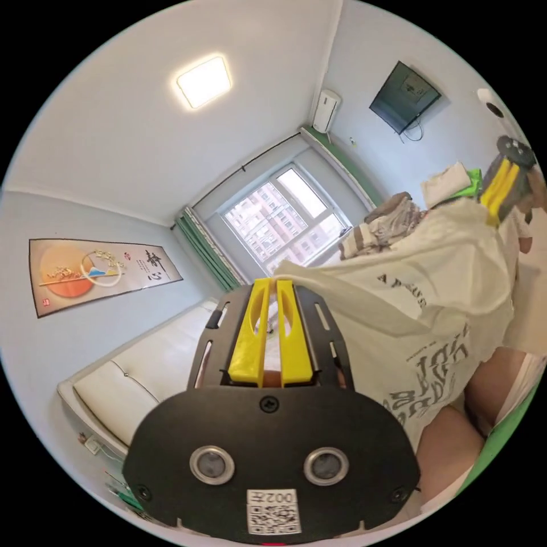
The distance from the camera to the surface at column 176, row 212 is 2.64 metres.
The camera sees the surface at column 184, row 160 at a depth of 1.75 metres.
In camera coordinates, the surface at column 149, row 312 has a depth of 1.30 metres.
Of the surface at column 277, row 183 and the surface at column 143, row 245, the one nearer the lens is the surface at column 143, row 245.
